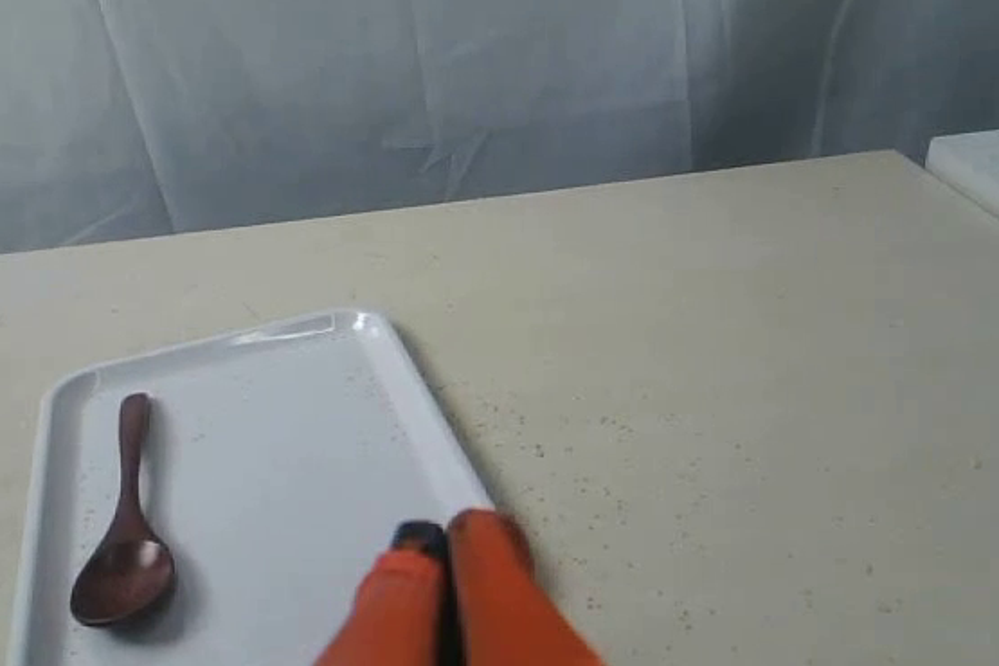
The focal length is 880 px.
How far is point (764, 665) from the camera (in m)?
0.32
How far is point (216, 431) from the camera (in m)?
0.46
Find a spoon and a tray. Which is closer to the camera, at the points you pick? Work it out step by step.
Spoon: pixel (125, 578), depth ≈ 36.6 cm
Tray: pixel (301, 438), depth ≈ 45.3 cm
Depths: 36.6 < 45.3
Answer: spoon
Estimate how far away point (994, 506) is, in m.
0.37
